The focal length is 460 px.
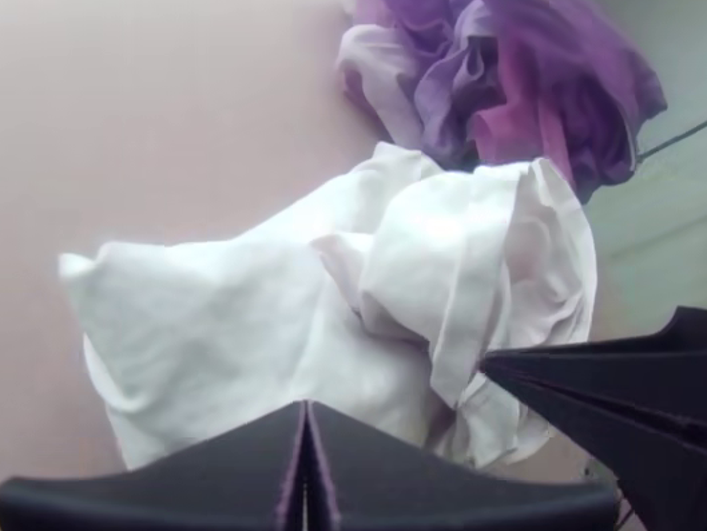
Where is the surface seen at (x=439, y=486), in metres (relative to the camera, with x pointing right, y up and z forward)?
(0.011, -0.027, 0.052)

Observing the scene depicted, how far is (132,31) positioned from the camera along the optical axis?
0.26 metres

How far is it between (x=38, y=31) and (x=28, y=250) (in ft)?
0.51

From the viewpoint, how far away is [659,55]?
1.29m

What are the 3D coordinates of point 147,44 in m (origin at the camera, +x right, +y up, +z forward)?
(-0.135, 0.153, 0.265)

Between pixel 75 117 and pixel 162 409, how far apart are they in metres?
0.19

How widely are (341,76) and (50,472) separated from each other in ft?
1.14

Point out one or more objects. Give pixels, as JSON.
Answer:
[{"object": "t-shirt", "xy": [217, 312]}]

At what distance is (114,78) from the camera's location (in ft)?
0.79

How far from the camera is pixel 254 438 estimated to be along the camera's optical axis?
0.07 meters

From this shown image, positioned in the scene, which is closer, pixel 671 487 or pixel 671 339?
pixel 671 487

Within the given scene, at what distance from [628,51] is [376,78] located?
0.31 meters

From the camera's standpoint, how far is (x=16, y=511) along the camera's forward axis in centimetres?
3.3

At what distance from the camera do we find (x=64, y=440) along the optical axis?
164 mm

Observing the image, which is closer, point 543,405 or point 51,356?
point 543,405

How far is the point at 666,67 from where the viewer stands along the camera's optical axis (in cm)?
128.9

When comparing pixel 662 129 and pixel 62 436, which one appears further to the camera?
pixel 662 129

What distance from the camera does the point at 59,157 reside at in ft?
0.67
